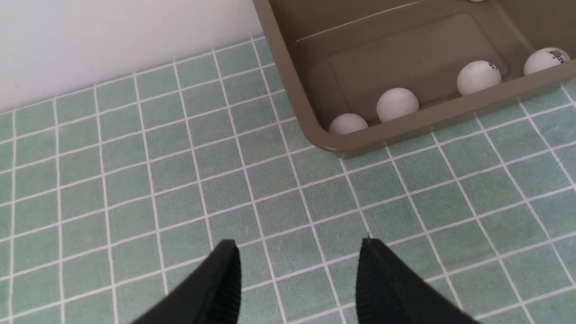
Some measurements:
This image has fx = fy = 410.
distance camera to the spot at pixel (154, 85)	47.3 centimetres
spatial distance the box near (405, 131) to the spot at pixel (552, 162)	17.6 centimetres
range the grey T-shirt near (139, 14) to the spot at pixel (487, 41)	not found
